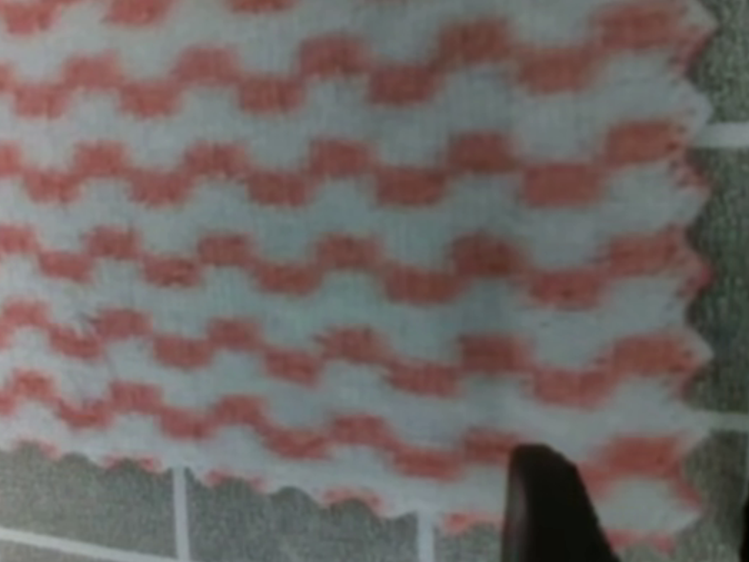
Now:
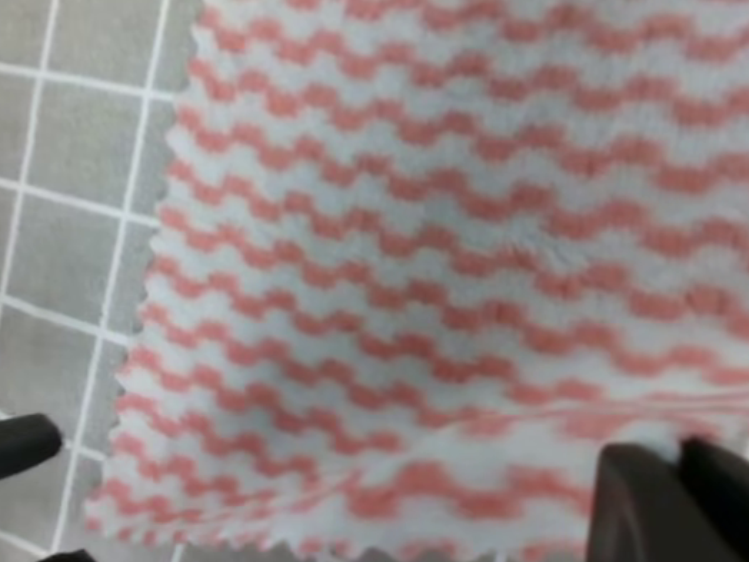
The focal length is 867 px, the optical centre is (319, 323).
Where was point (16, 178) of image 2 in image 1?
out of view
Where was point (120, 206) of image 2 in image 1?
out of view
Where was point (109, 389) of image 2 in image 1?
out of view
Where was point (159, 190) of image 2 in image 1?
out of view
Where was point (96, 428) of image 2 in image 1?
out of view
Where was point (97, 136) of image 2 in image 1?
out of view
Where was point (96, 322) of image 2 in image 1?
out of view
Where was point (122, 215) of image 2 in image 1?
out of view
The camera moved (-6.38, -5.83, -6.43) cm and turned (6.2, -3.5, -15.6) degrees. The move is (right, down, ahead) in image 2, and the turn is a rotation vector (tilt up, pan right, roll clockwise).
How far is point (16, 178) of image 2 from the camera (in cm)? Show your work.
In image 1: out of view, so can't triangulate
Depth by eye ≈ 30.2 cm
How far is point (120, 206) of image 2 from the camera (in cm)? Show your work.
In image 1: out of view, so can't triangulate
Depth by eye ≈ 28.2 cm
